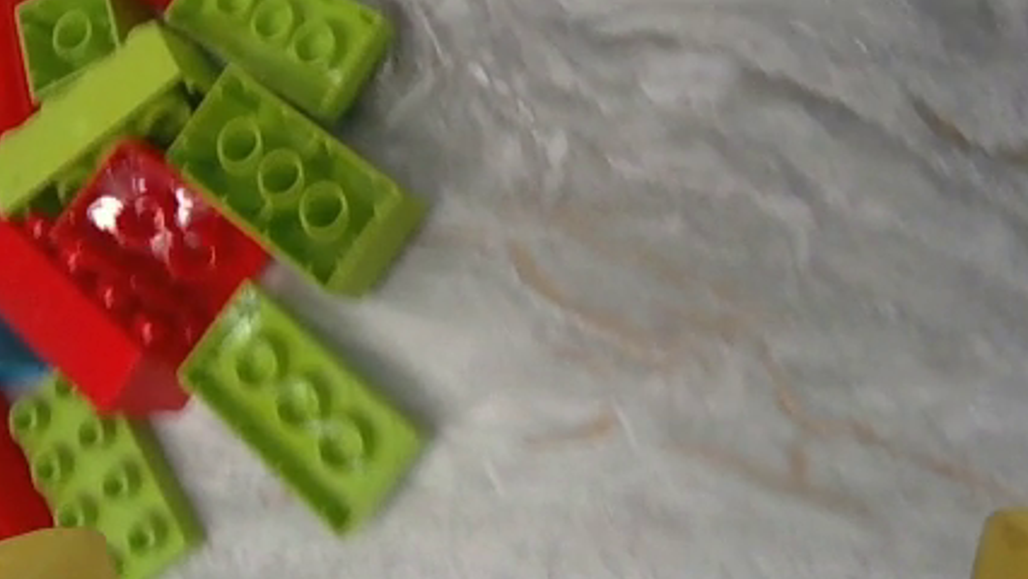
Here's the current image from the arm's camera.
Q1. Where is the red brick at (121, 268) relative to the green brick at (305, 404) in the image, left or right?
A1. Left

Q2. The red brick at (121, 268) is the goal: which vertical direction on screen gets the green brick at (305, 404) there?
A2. Up

